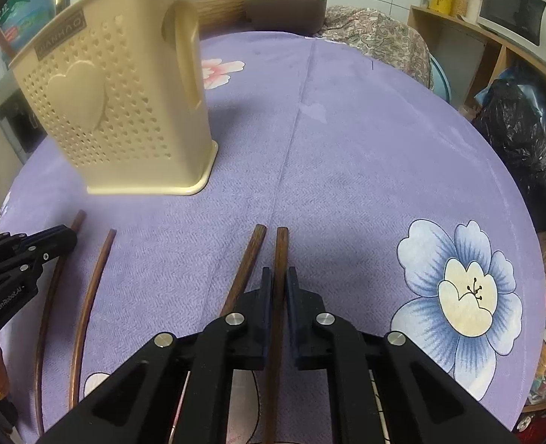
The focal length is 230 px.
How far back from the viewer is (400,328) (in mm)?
109

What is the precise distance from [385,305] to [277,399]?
3.16 inches

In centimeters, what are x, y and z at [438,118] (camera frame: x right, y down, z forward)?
(21.9, -13.6, 22.4)

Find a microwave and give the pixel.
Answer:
(514, 15)

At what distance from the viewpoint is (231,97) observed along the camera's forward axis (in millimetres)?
241

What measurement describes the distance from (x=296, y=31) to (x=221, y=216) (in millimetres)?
623

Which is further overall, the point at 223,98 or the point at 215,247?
the point at 223,98

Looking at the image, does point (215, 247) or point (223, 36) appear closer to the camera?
point (215, 247)

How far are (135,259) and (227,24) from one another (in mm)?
778

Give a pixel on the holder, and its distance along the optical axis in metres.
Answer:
(120, 98), 0.093 metres

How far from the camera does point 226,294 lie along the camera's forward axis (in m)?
0.125

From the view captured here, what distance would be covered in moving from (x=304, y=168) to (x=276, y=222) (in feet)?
0.177

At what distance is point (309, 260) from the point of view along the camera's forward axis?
5.32 inches

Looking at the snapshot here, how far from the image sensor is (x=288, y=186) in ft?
0.541

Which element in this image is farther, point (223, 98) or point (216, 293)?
point (223, 98)

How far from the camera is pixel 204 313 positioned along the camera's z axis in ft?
0.389

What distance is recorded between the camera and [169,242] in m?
0.143

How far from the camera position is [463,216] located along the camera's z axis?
14.5 cm

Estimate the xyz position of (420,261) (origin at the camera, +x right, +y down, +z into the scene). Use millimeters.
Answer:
(98, 27, 130)
